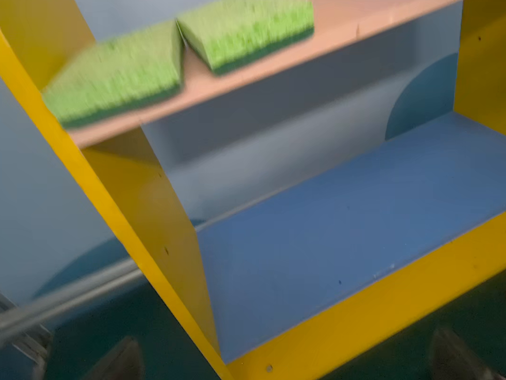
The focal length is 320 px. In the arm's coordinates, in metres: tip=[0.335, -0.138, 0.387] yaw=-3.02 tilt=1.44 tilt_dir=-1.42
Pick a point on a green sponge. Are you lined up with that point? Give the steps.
Green sponge: at (253, 22)
Going straight down, the gripper lands: below the picture
Gap right in the picture: about -0.003 m
Gap up in the picture: about 0.147 m
Picture right, in the arm's axes = (cos(yaw), sin(yaw)) = (cos(-3.02), sin(-3.02)) = (-0.993, -0.121)
Picture up, in the arm's axes = (-sin(yaw), cos(yaw)) = (0.121, -0.993)
Move = gap right * picture right + gap up * picture up = -0.003 * (-0.993, -0.121) + 0.147 * (0.121, -0.993) = (0.021, -0.146) m
Target = tip + move = (0.335, -0.138) + (0.021, -0.146) = (0.356, -0.284) m
Distance to move = sqrt(0.021^2 + (-0.146)^2) = 0.148 m
Lined up (within 0.02 m)? 0.148 >= 0.02, so no
